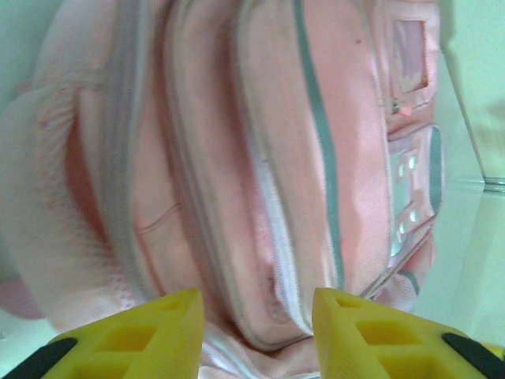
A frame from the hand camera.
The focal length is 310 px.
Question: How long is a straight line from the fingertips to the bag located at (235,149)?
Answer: 83 millimetres

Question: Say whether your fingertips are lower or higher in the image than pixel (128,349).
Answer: higher

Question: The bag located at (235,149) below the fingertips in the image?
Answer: no

